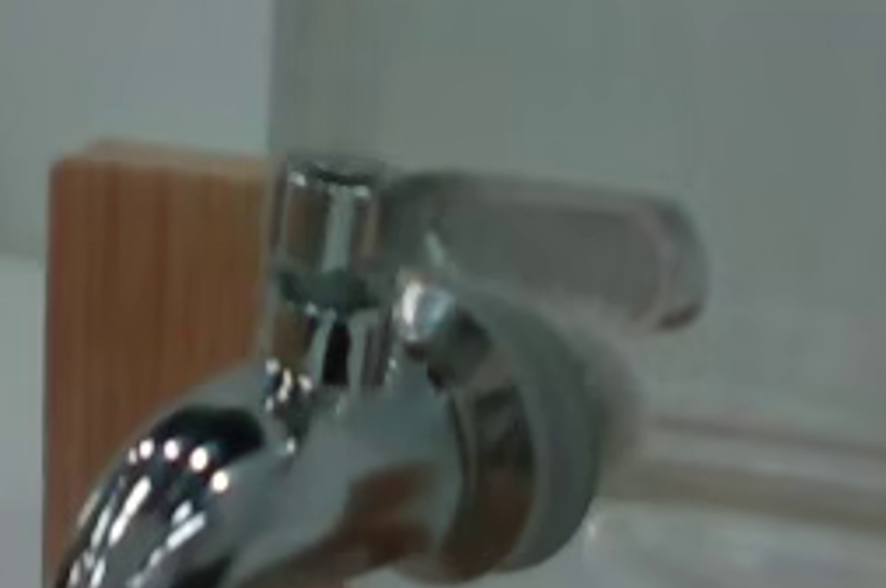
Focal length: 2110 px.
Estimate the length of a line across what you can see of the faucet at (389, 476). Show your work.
Real size ≈ 4.2 cm
Opposite edges: (217, 376), (535, 562)
Apparent size = √((535 - 217)² + (562 - 376)²) = 368 px
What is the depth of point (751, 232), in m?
0.222
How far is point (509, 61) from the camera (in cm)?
22.6
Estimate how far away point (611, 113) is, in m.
0.221
